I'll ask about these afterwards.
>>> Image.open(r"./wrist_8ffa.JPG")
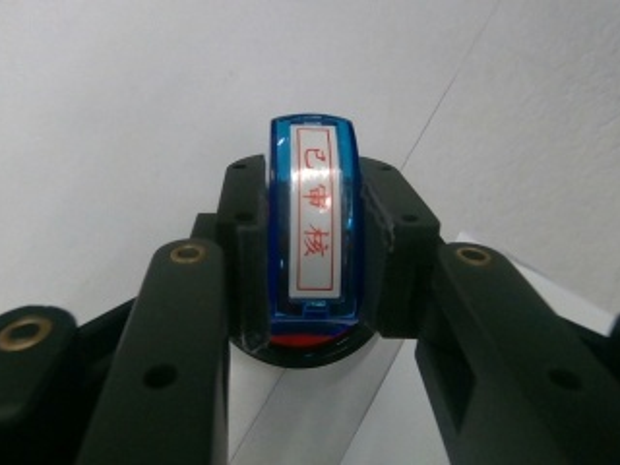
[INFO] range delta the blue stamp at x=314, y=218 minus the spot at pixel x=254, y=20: -0.095 m.
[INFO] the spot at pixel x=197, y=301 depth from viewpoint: 0.067 m.
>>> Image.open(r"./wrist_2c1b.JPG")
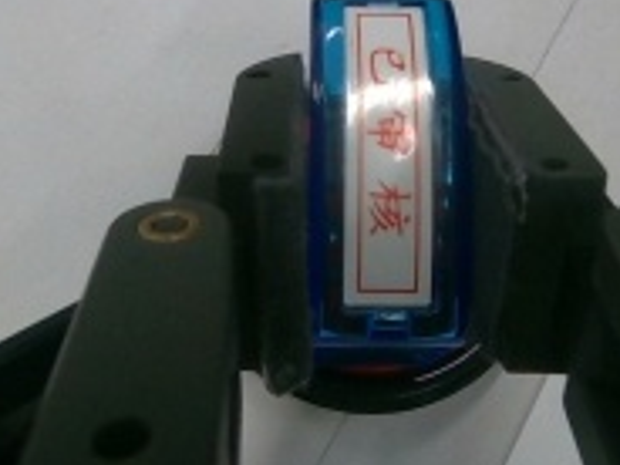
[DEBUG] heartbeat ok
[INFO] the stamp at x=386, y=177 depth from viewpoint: 0.100 m.
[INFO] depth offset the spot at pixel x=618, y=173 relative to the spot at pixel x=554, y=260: 0.075 m.
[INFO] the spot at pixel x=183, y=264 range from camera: 0.074 m.
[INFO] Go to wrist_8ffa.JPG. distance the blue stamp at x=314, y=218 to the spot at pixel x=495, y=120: 0.125 m.
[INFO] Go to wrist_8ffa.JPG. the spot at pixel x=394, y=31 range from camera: 0.202 m.
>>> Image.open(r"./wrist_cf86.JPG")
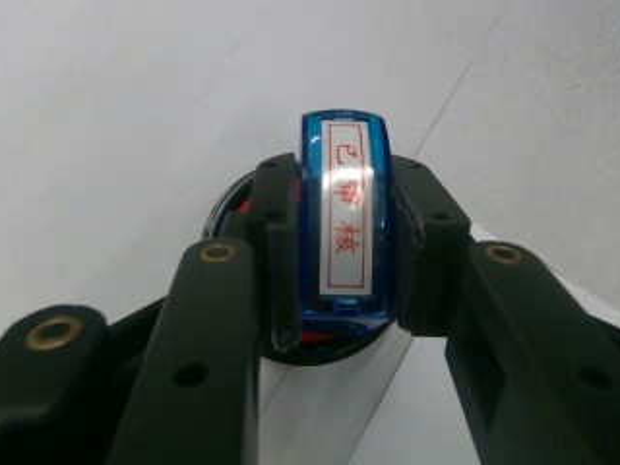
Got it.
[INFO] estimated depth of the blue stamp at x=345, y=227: 0.099 m.
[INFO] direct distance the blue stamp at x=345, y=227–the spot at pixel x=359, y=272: 0.011 m.
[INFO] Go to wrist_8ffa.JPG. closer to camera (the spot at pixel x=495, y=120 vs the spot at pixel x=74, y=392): The spot at pixel x=74, y=392.
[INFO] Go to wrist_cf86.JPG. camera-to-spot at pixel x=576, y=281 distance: 0.156 m.
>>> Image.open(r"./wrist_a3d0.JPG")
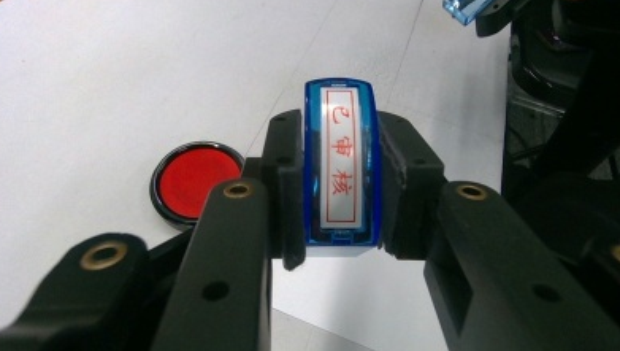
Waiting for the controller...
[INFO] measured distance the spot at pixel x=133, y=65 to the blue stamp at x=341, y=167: 0.285 m.
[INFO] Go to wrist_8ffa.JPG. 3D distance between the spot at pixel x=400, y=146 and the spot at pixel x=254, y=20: 0.093 m.
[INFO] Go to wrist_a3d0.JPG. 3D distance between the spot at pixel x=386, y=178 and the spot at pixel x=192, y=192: 0.173 m.
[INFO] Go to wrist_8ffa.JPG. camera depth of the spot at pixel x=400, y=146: 0.181 m.
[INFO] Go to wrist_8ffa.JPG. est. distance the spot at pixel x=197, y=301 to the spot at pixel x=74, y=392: 0.022 m.
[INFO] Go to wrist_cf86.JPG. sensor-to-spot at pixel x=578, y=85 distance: 0.185 m.
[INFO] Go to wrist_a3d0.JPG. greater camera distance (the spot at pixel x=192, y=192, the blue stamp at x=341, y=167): The spot at pixel x=192, y=192.
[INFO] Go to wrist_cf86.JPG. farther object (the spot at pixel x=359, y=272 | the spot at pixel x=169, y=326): The spot at pixel x=359, y=272.
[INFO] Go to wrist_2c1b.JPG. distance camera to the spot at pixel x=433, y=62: 0.103 m.
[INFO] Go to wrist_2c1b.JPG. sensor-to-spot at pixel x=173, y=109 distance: 0.161 m.
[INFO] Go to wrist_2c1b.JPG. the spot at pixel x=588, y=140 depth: 0.164 m.
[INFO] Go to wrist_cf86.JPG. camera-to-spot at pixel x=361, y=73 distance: 0.175 m.
